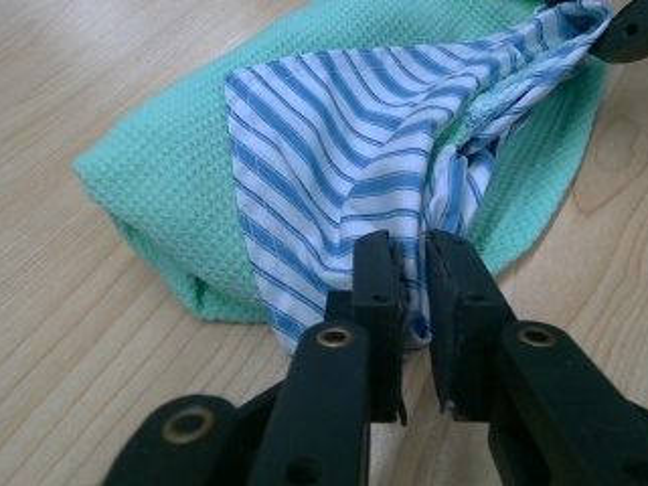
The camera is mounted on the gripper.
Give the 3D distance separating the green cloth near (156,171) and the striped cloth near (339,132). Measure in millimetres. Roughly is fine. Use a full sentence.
In the real scene, the green cloth near (156,171) and the striped cloth near (339,132) are separated by 52 millimetres, point to point.
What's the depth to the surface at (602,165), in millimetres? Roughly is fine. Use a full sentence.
In this image, the depth of the surface at (602,165) is roughly 136 millimetres.
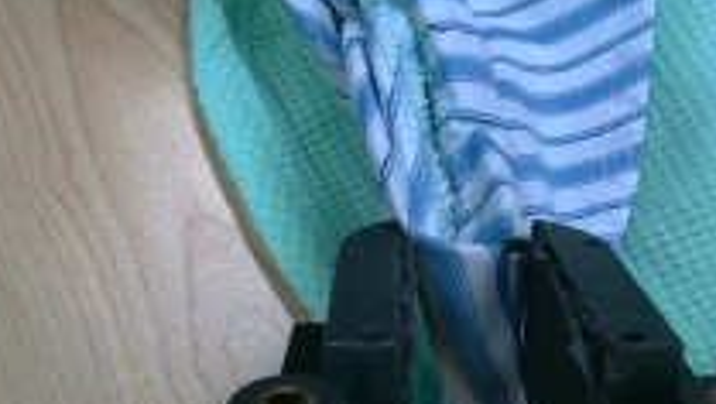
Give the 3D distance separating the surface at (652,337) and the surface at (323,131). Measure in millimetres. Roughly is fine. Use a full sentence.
In the real scene, the surface at (652,337) and the surface at (323,131) are separated by 84 millimetres, point to point.
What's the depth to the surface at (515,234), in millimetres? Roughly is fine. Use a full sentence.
In this image, the depth of the surface at (515,234) is roughly 99 millimetres.
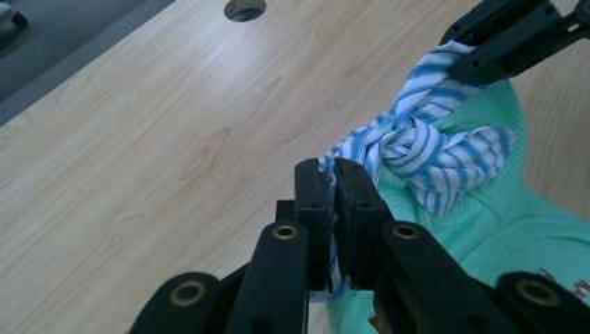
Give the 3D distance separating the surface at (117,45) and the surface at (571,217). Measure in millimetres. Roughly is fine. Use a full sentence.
In the real scene, the surface at (117,45) and the surface at (571,217) are separated by 433 millimetres, point to point.
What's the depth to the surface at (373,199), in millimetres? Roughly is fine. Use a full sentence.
In this image, the depth of the surface at (373,199) is roughly 76 millimetres.
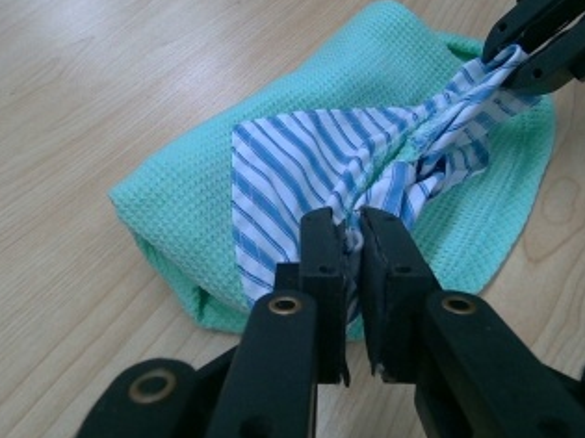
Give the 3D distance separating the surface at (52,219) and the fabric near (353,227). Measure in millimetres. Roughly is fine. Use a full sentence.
In the real scene, the surface at (52,219) and the fabric near (353,227) are separated by 147 millimetres, point to point.
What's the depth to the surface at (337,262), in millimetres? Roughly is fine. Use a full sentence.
In this image, the depth of the surface at (337,262) is roughly 80 millimetres.
